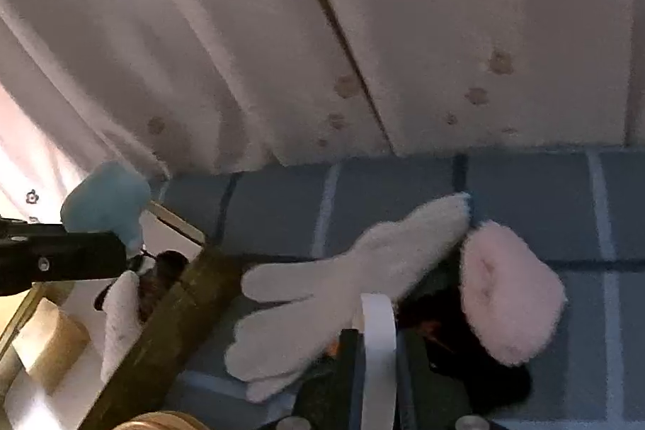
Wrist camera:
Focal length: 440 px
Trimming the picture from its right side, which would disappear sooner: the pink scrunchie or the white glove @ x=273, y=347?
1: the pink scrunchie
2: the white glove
1
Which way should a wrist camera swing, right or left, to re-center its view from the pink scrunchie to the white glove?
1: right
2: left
2
